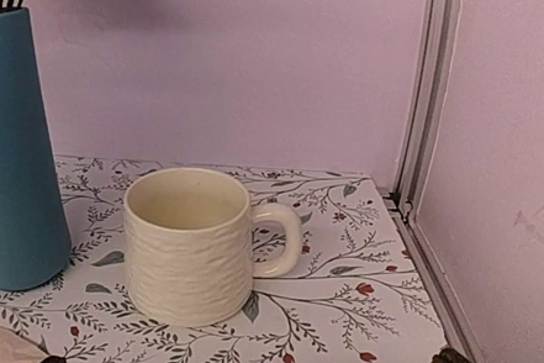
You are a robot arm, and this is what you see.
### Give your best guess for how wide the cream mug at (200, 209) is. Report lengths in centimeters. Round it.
I'd put it at 13 centimeters.

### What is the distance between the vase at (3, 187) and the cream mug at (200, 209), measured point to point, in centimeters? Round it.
Just about 15 centimeters.

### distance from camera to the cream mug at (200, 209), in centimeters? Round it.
Maybe 32 centimeters.

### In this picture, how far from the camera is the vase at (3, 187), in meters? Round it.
The camera is 0.26 meters from the vase at (3, 187).

